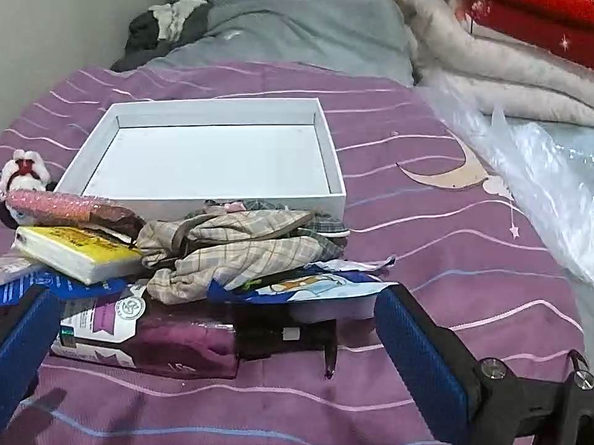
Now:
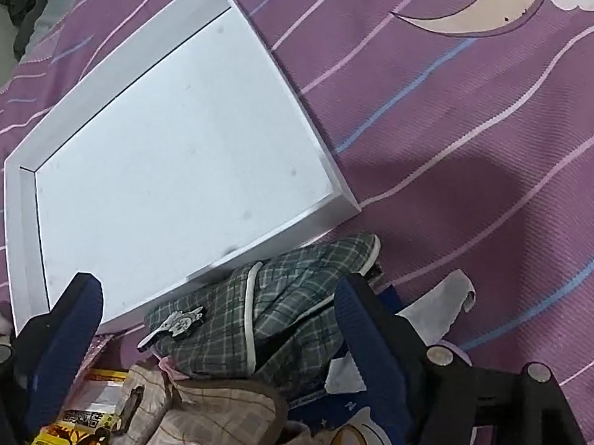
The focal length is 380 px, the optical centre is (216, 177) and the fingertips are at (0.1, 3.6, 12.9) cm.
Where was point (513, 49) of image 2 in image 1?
[451, 197]
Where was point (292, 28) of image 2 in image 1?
[343, 148]
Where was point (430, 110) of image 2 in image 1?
[396, 205]
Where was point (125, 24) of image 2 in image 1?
[245, 95]
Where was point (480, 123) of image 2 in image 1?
[419, 215]
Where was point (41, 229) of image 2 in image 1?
[106, 155]
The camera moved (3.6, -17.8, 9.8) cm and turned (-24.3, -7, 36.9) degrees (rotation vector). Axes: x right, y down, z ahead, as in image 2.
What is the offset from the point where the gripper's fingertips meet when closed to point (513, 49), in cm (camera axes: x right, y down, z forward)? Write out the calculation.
In image 1: (451, 197)
Lens distortion: large, but it has little effect on this depth
With the camera's turn undone = (451, 197) rotated by (24.3, 7, -36.9) degrees = (463, -178)
Shift in y = -178 - 49 = -227 px
Pixels from centre = -178 - 177 = -355 px
Depth = (focal length * move down - pixels from centre * move ahead) / shift = (380 * (-17.8) - (-355) * 9.8) / (-227) = (-6764 - (-3479)) / (-227) = -3285 / (-227) = 14.5 cm
Right of the camera ~ 15.6 cm
Down from the camera ~ -6.7 cm
Offset = (right, down, depth) - fingertips = (15.6, -6.7, 14.5) - (0.1, 3.6, 12.9) = (15.5, -10.3, 1.6) cm
If I closed now, would that point be between the fingertips? no
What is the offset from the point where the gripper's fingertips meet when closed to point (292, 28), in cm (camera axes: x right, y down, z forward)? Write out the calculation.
In image 1: (343, 148)
Lens distortion: small
With the camera's turn undone = (343, 148) rotated by (24.3, 7, -36.9) degrees = (311, -136)
Shift in y = -136 - 28 = -164 px
Pixels from centre = -136 - 177 = -313 px
Depth = (focal length * move down - pixels from centre * move ahead) / shift = (380 * (-17.8) - (-313) * 9.8) / (-164) = (-6764 - (-3067.4)) / (-164) = -3696.6 / (-164) = 22.5 cm
Right of the camera ~ 4.8 cm
Down from the camera ~ -9.5 cm
Offset = (right, down, depth) - fingertips = (4.8, -9.5, 22.5) - (0.1, 3.6, 12.9) = (4.7, -13.1, 9.6) cm
If I closed now, would that point be between the fingertips? no
